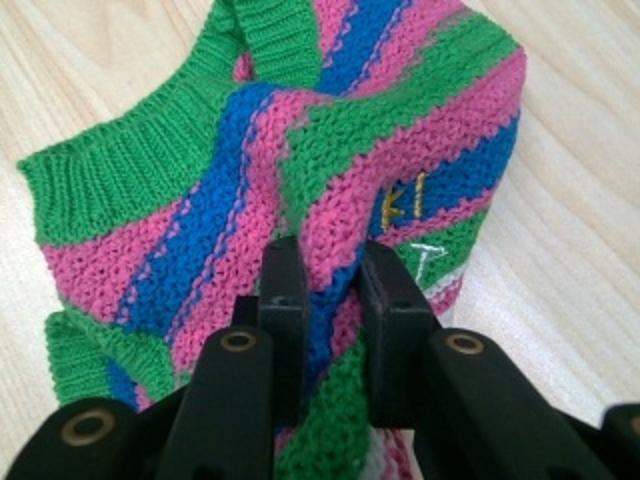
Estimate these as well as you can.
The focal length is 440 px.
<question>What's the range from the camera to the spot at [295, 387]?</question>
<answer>It's about 74 mm away.</answer>
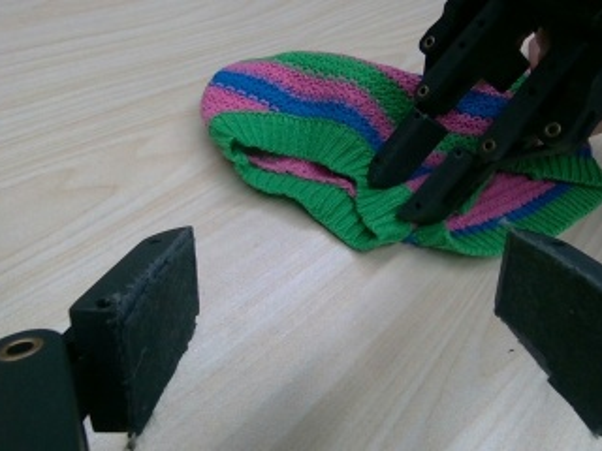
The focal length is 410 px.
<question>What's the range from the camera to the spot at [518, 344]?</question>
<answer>It's about 167 mm away.</answer>
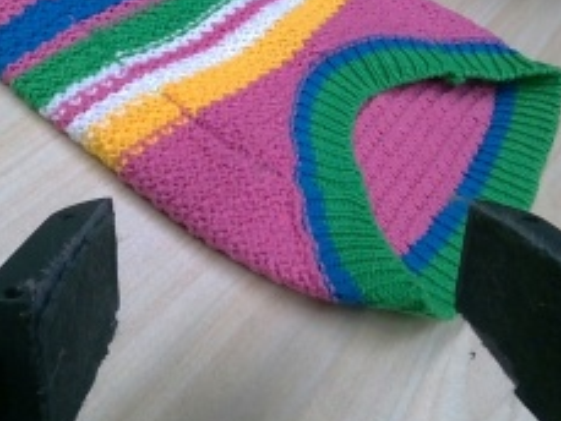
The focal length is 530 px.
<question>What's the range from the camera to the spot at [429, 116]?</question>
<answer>It's about 204 mm away.</answer>
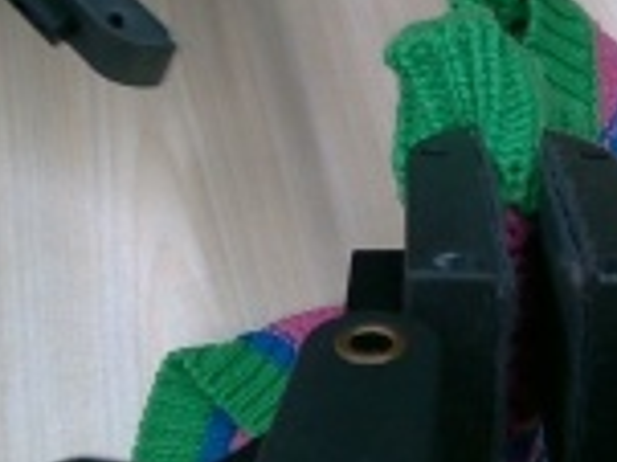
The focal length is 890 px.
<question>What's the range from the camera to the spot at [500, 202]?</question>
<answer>It's about 87 mm away.</answer>
